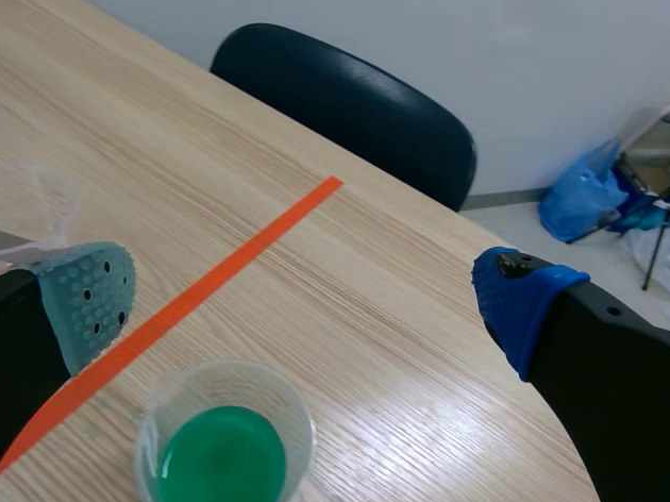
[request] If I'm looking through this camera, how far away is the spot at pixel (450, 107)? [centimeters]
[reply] Approximately 125.0 cm.
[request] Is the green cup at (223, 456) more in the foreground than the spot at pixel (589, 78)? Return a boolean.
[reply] True
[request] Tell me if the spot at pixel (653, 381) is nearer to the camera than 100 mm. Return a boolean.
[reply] True
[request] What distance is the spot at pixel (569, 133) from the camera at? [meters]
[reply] Approximately 1.543 m.
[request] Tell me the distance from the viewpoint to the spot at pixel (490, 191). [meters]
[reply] Approximately 1.675 m.
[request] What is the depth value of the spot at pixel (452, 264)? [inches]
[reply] Approximately 18.6 in.
